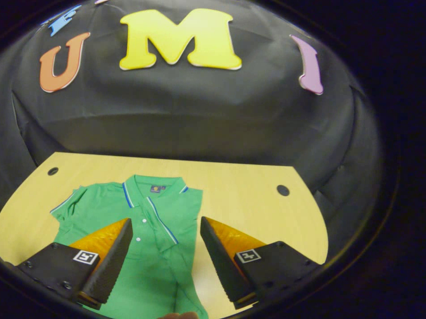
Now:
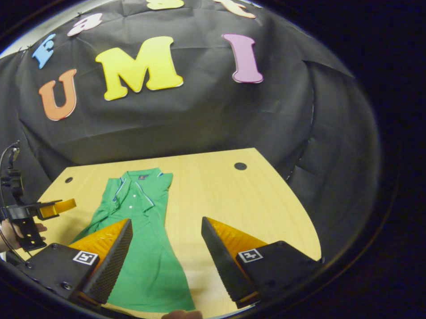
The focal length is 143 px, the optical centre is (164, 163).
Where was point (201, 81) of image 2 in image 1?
[263, 72]
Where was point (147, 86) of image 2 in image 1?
[188, 59]
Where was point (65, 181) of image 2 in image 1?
[49, 172]
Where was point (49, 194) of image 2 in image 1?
[28, 185]
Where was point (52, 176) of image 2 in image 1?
[38, 161]
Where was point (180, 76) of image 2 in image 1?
[239, 57]
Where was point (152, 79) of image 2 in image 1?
[198, 51]
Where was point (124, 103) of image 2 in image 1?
[147, 76]
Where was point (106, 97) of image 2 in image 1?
[122, 65]
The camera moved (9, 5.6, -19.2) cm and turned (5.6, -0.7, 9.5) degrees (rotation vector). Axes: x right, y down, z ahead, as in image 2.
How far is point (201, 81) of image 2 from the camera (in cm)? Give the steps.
Match in image 1: (263, 72)
Lens distortion: too large to triangulate
Estimated depth ≈ 49.0 cm
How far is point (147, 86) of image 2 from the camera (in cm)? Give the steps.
Match in image 1: (188, 59)
Lens distortion: too large to triangulate
Estimated depth ≈ 52.4 cm
